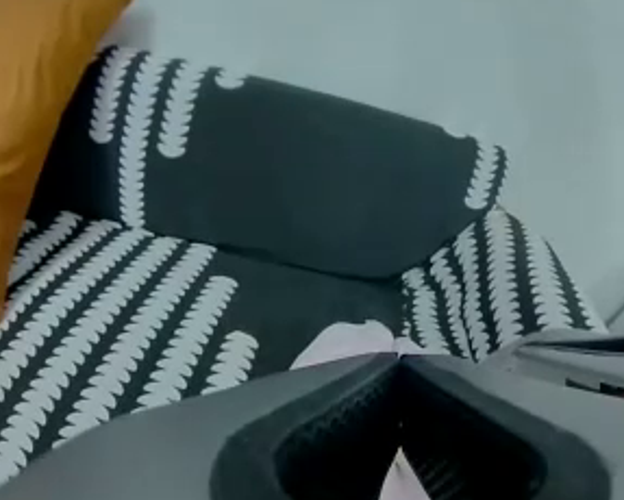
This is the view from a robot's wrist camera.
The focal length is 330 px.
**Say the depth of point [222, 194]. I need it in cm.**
Estimated at 55.0 cm.

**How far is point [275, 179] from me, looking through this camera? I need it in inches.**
Roughly 21.1 in.

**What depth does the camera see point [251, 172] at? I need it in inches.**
Roughly 20.9 in.

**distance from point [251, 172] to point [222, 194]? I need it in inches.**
2.4 in

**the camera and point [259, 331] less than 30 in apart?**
Yes.

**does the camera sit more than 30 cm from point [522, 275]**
Yes.

